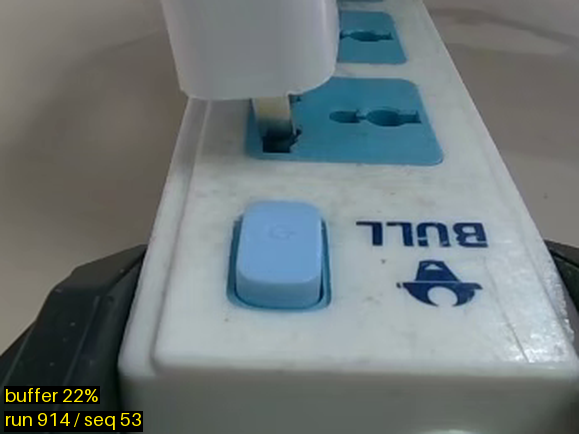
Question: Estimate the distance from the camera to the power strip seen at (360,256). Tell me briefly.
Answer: 0.089 m or so.

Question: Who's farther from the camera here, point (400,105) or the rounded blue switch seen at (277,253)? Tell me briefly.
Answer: Point (400,105) is the farther one.

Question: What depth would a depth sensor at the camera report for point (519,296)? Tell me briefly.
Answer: 0.084 m, roughly.

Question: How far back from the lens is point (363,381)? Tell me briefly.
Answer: Around 0.075 m.

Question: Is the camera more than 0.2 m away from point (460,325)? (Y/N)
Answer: N

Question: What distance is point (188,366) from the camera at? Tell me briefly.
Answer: Its depth is about 0.073 m.

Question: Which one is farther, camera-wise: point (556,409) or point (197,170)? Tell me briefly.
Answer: Probably point (197,170).

